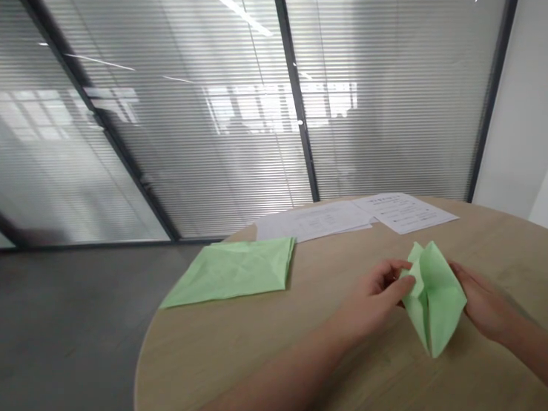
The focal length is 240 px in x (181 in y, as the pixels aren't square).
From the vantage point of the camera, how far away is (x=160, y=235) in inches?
93.34

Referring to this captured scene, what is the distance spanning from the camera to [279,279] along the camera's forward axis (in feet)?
1.569

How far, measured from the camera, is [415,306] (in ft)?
0.820

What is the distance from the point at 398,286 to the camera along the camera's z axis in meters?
0.255

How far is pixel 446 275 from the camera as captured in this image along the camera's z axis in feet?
0.741

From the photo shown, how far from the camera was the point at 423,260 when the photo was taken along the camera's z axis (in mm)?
240

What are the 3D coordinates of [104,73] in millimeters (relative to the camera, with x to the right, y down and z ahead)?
(-3999, -4459, 7831)

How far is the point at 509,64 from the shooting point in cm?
85.7

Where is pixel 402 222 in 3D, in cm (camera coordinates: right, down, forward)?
(34.0, 6.3, 58.6)

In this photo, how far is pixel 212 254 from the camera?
2.054 ft

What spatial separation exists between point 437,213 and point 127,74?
946.3 cm

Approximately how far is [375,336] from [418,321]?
91 millimetres

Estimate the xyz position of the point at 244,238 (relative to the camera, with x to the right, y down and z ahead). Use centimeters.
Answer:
(-6.8, 11.3, 69.5)

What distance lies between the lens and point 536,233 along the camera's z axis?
15.33 inches
